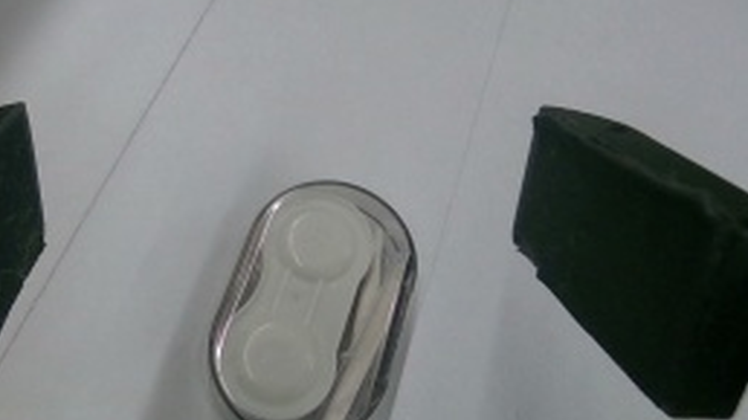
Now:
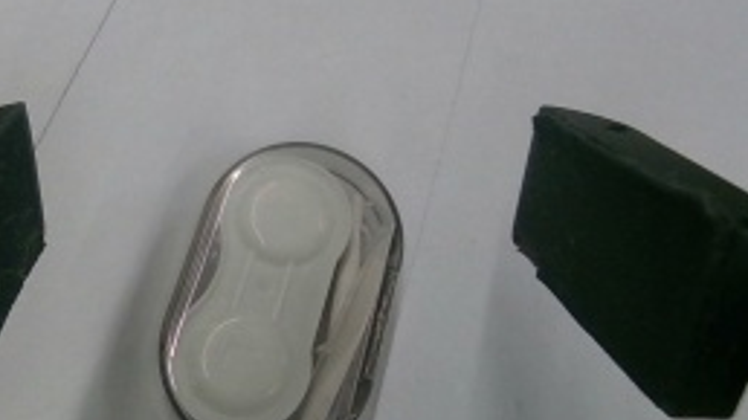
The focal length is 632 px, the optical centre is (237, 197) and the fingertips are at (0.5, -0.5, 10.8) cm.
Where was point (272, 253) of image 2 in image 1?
[305, 271]
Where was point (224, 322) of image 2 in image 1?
[263, 326]
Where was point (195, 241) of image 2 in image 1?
[240, 260]
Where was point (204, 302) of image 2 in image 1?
[247, 309]
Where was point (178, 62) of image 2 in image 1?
[228, 113]
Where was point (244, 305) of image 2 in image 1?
[281, 312]
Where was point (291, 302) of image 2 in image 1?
[320, 312]
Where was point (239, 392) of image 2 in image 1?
[275, 384]
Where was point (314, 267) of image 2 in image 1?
[341, 285]
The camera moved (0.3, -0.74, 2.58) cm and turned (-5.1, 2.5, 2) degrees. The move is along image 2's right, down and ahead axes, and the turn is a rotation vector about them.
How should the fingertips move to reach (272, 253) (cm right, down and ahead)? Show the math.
In image 1: (305, 271)
Lens distortion: small
With the camera's turn undone = (305, 271) rotated by (5.1, -2.5, -2) degrees = (278, 212)
Shift in y = 212 - 253 = -41 px
Pixels from centre = 212 - 197 = 15 px
Depth = (focal length × move down - pixels from centre × move ahead) / shift = (632 × (-0.74) - 15 × 2.58) / (-41) = (-467.68 - 38.7) / (-41) = -506.38 / (-41) = 12.4 cm
Right of the camera = (x - centre x) × depth / focal length = (272 - 237) × 12.4 / 632 = 0.7 cm
Down from the camera = (y - centre y) × depth / focal length = (253 - 197) × 12.4 / 632 = 1.1 cm
From the fingertips = (right, down, depth) - fingertips = (0.7, 1.1, 12.4) - (0.5, -0.5, 10.8) = (0.2, 1.6, 1.6) cm
Between the fingers? no
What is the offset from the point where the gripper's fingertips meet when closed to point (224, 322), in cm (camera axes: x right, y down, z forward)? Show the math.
In image 1: (263, 326)
Lens distortion: small
With the camera's turn undone = (263, 326) rotated by (5.1, -2.5, -2) degrees = (239, 268)
Shift in y = 268 - 322 = -54 px
Pixels from centre = 268 - 197 = 71 px
Depth = (focal length × move down - pixels from centre × move ahead) / shift = (632 × (-0.74) - 71 × 2.58) / (-54) = (-467.68 - 183.18) / (-54) = -650.86 / (-54) = 12.1 cm
Right of the camera = (x - centre x) × depth / focal length = (224 - 237) × 12.1 / 632 = -0.2 cm
Down from the camera = (y - centre y) × depth / focal length = (322 - 197) × 12.1 / 632 = 2.4 cm
From the fingertips = (right, down, depth) - fingertips = (-0.2, 2.4, 12.1) - (0.5, -0.5, 10.8) = (-0.7, 2.9, 1.3) cm
Between the fingers? no
